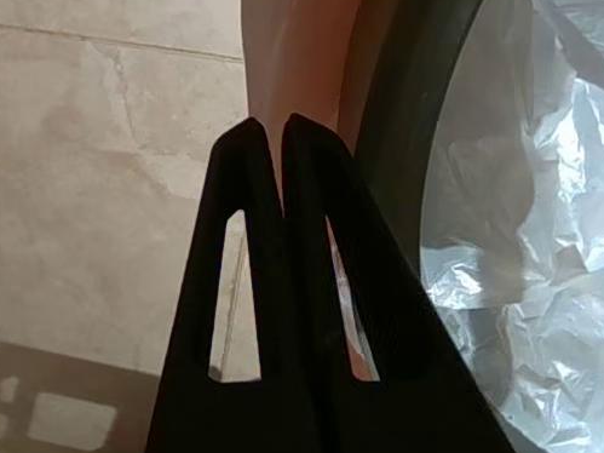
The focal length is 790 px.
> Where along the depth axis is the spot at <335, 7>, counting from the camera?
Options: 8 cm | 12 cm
12 cm
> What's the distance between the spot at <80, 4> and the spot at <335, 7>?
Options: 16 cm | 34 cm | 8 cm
34 cm
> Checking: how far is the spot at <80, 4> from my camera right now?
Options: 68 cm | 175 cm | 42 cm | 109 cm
42 cm
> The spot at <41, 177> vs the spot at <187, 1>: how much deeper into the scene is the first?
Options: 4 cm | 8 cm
8 cm
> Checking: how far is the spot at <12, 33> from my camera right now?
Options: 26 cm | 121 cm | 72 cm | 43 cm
43 cm
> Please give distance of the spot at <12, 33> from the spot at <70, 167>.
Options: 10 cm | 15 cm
10 cm
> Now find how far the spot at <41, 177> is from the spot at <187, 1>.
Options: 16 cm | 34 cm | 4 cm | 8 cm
16 cm
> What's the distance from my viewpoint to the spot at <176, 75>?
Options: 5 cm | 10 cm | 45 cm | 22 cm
45 cm
